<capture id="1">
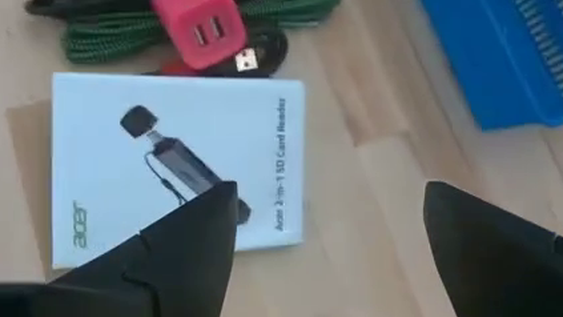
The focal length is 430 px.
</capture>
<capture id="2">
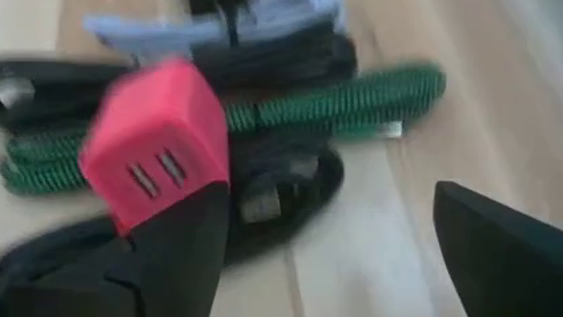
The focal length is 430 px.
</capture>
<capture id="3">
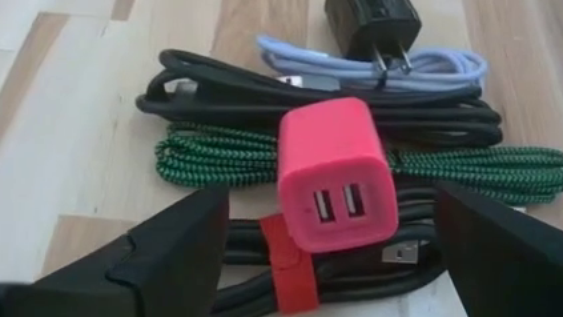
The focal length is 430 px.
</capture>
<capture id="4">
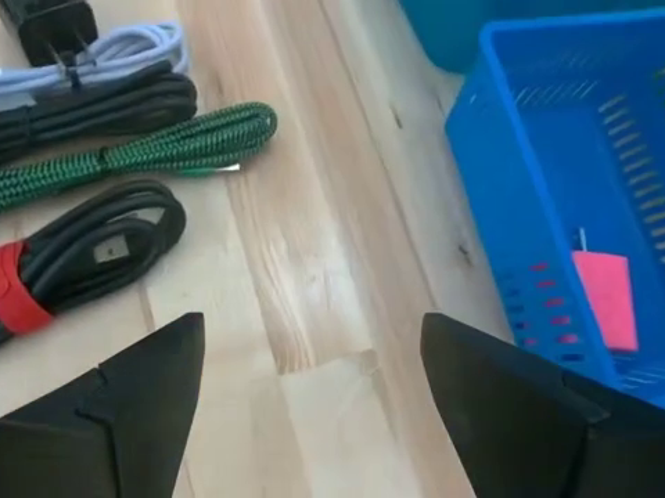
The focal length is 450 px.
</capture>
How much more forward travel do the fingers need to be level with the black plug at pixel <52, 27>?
11 cm
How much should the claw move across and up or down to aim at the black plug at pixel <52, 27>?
left: 10 cm and up: 8 cm
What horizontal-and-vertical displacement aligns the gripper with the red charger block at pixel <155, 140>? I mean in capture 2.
left: 5 cm and up: 1 cm
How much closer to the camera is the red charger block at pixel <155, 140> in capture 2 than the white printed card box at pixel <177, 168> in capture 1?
9 cm
